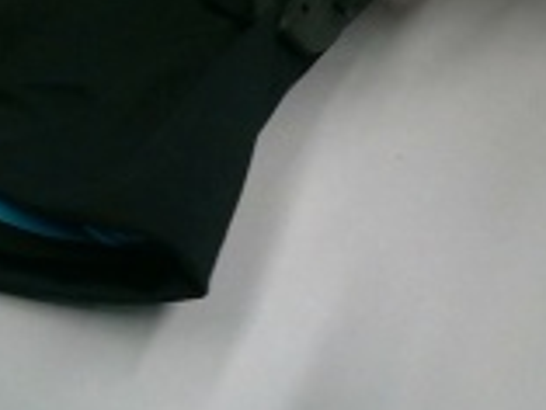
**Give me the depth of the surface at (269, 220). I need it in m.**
0.233

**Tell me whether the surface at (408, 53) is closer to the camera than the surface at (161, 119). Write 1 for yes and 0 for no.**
0

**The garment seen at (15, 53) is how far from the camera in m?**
0.245

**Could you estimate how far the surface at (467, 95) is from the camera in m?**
0.287

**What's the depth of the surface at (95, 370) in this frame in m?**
0.194

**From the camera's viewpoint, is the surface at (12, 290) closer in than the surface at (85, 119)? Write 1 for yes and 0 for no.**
1

